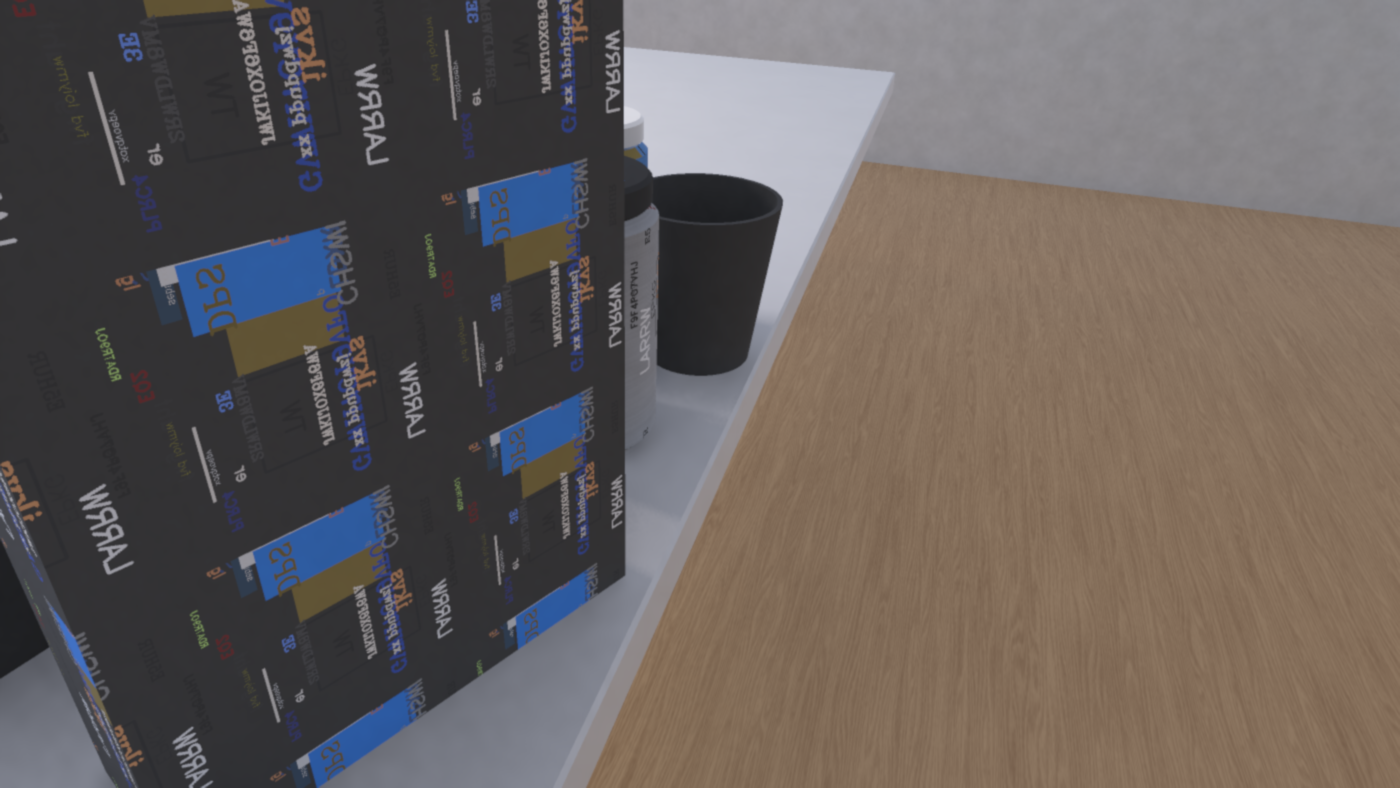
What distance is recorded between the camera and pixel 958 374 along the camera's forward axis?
5.904 ft

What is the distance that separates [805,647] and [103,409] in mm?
1048

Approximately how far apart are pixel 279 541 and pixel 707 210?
14.23 inches

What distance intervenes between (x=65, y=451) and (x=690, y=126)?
0.885m

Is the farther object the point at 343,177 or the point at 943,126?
the point at 943,126

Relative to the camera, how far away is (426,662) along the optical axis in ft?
1.013

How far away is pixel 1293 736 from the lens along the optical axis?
3.515 ft

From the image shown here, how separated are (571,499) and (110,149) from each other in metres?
0.191

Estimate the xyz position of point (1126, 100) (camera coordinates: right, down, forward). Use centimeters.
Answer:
(127.5, -87.7, 272.9)

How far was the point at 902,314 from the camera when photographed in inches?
79.84

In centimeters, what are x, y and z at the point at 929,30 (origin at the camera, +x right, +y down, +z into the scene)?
(70.3, -111.4, 279.7)

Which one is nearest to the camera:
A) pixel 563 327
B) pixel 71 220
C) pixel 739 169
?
pixel 71 220

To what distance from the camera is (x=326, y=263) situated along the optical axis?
227mm

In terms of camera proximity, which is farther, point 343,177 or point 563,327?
point 563,327

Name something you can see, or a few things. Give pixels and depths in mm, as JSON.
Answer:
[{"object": "cup", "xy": [711, 268], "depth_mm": 488}]

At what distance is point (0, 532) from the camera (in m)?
0.239

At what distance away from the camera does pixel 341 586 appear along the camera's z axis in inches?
10.58

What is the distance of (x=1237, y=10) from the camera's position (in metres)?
2.541
